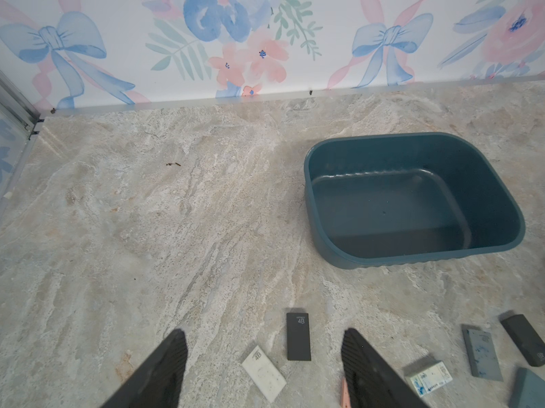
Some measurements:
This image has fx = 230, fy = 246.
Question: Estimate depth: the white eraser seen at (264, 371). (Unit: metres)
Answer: Depth: 0.235 m.

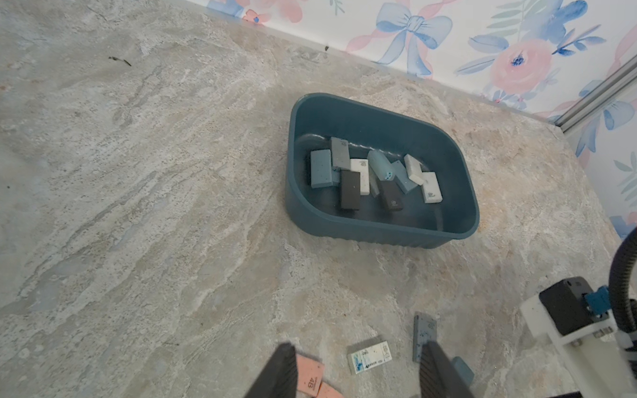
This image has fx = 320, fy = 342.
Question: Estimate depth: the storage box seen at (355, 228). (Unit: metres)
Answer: Depth: 0.328 m.

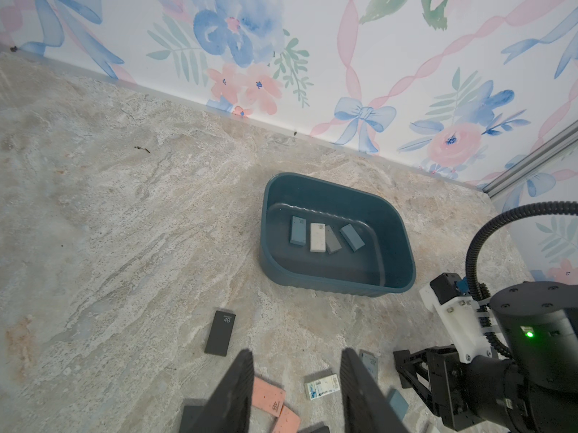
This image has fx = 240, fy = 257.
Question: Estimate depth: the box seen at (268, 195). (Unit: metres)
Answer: Depth: 0.345 m.

